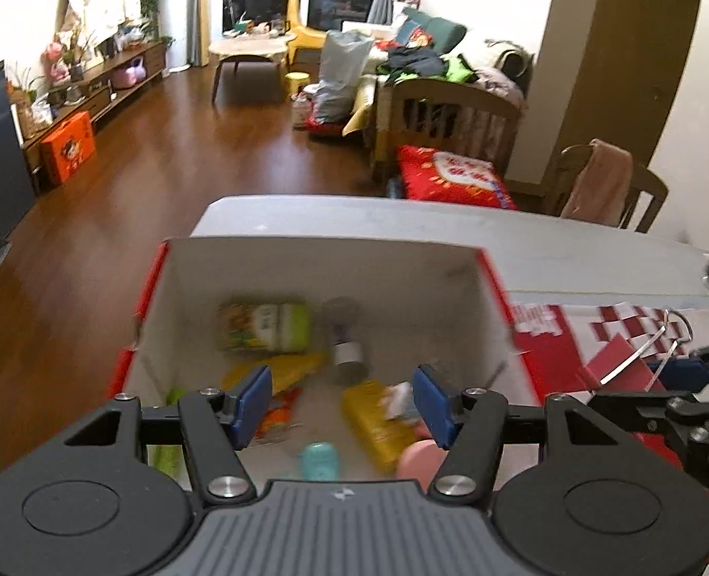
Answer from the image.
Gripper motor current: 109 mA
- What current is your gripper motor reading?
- My gripper motor current reads 109 mA.
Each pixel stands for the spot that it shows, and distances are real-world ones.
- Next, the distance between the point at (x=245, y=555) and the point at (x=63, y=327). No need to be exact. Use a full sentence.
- The vector from the point at (x=245, y=555) to the point at (x=63, y=327) has a length of 156 centimeters.
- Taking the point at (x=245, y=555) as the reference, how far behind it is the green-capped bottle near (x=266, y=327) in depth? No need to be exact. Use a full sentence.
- Measured from the camera, the green-capped bottle near (x=266, y=327) sits behind the point at (x=245, y=555) by 29 centimeters.
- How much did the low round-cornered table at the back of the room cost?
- I can't tell what it cost from a photo.
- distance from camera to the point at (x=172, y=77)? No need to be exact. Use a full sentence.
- From the look of it, the point at (x=172, y=77) is 343 centimeters from the camera.
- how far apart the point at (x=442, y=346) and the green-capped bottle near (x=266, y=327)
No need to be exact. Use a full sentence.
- Taking depth into account, the point at (x=442, y=346) and the green-capped bottle near (x=266, y=327) are 17 centimeters apart.
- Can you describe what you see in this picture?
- A gripper is held over an open box of small, colourful items on a white table, with chairs, a cluttered sofa and a low shelf in the room behind.
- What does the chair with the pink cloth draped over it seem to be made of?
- It seems to be made of wood.
